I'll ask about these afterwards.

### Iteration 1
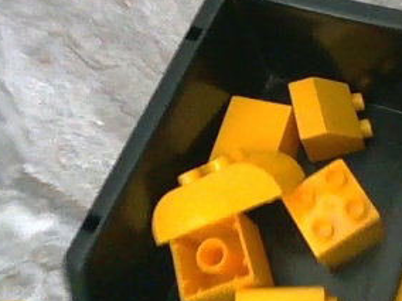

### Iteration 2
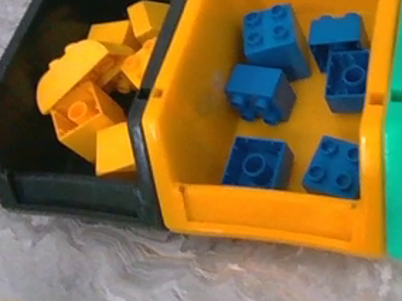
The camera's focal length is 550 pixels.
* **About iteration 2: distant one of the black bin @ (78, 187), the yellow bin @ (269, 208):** black bin
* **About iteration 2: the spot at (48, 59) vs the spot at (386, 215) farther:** spot at (48, 59)
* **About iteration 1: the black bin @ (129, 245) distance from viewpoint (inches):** 10
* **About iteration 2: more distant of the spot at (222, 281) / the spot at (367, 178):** spot at (222, 281)
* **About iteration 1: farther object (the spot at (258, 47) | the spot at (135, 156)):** spot at (258, 47)
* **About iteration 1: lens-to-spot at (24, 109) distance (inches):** 14
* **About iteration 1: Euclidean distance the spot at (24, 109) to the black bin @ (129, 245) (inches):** 6
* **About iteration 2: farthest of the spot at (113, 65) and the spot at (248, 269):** spot at (113, 65)
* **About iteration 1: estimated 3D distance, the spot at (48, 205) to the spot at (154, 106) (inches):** 5
